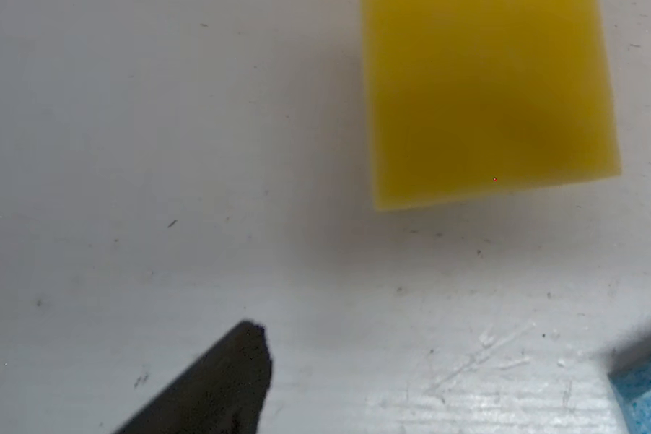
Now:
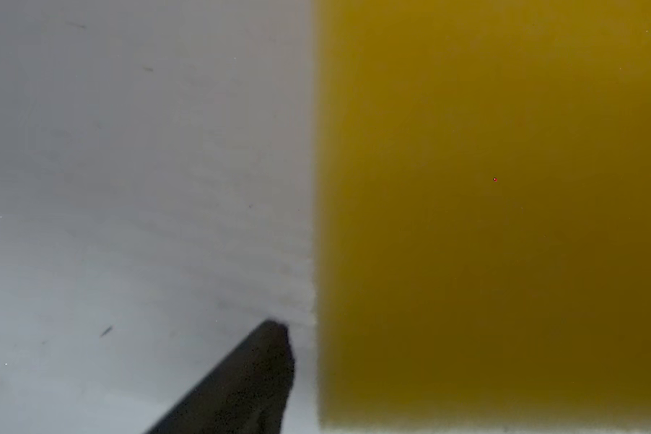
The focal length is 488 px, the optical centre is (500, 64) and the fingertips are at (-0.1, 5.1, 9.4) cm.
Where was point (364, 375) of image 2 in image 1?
[403, 178]
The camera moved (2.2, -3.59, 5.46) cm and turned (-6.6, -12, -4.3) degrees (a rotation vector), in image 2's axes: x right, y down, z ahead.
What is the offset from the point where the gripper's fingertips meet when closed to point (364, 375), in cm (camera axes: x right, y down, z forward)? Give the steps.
Match in image 1: (403, 178)
Lens distortion: small
Without the rotation = (403, 178) rotated by (6.6, 12, 4.3) degrees = (501, 115)
Shift in y = 115 − 375 = -260 px
Pixels from centre = 115 − 64 = 51 px
Depth = (focal length × move down − pixels from centre × move ahead) ÷ shift = (488 × (-3.59) − 51 × 5.46) ÷ (-260) = (-1751.92 − 278.46) ÷ (-260) = -2030.38 ÷ (-260) = 7.8 cm
Right of the camera ≈ -2.2 cm
Down from the camera ≈ 4.7 cm
Offset = (right, down, depth) − fingertips = (-2.2, 4.7, 7.8) − (-0.1, 5.1, 9.4) = (-2.1, -0.4, -1.6) cm
Would closing now pinch that exact spot? maybe
